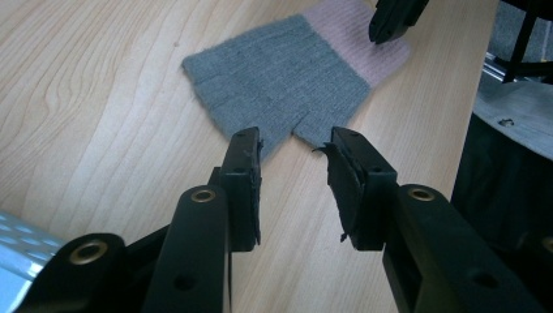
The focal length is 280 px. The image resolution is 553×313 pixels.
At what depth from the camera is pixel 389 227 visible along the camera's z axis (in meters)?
0.082

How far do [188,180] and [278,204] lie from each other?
0.061 m

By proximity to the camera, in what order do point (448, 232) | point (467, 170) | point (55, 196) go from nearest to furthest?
point (448, 232) < point (55, 196) < point (467, 170)

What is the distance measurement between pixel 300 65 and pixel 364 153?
148mm

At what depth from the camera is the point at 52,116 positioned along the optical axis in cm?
18.2

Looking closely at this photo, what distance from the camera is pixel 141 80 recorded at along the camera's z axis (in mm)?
198

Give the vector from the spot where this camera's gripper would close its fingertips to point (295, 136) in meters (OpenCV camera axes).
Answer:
(0.009, -0.010, 0.095)

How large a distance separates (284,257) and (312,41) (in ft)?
0.548

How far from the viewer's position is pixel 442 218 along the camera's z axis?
0.066 metres

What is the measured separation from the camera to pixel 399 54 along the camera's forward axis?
0.239 metres

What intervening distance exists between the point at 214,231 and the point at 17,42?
0.750ft

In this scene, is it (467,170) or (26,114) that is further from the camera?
(467,170)

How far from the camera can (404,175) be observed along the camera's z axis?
208 mm

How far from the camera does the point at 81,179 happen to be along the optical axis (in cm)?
17.4

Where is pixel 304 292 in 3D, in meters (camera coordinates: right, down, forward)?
(0.017, 0.084, 0.175)

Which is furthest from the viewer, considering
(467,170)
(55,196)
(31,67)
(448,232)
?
(467,170)

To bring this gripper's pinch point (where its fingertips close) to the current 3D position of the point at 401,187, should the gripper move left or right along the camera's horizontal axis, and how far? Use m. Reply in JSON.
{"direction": "right", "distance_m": 0.030}

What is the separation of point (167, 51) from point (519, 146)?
289 mm

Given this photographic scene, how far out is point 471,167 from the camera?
226 millimetres

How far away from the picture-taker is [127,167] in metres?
0.180

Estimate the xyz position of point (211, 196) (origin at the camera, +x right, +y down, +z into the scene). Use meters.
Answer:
(-0.018, 0.011, 0.078)

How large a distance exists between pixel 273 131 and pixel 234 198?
122 millimetres

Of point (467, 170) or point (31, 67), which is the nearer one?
point (31, 67)

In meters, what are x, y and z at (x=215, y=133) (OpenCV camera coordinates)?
(-0.042, -0.016, 0.195)

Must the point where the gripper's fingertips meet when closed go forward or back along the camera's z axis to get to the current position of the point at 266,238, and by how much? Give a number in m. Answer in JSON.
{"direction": "forward", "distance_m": 0.073}

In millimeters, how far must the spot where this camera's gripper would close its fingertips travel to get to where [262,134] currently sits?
93

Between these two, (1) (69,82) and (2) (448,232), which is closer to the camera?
(2) (448,232)
